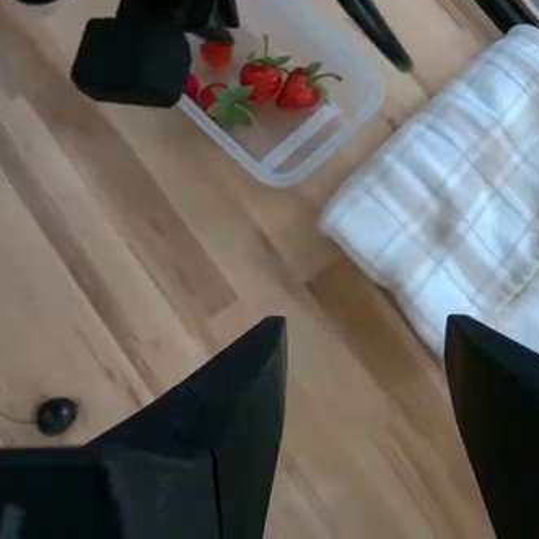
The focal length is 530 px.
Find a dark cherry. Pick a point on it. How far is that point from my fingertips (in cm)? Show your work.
Where the fingertips would meet: at (376, 337), depth ≈ 10.9 cm
Dark cherry: at (57, 409), depth ≈ 34.5 cm
Ahead = object depth − fingertip depth = 34.5 − 10.9 = 23.6 cm
Right of the fingertips ≈ -18.7 cm
Down from the fingertips ≈ 8.8 cm
Distance = √(ahead² + right² + down²) = √(23.6² + (-18.7)² + 8.8²) = 31.4 cm
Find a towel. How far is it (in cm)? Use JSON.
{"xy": [492, 215], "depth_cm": 39.7}
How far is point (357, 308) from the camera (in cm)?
39.9
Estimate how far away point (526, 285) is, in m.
0.391
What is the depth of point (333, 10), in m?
0.453
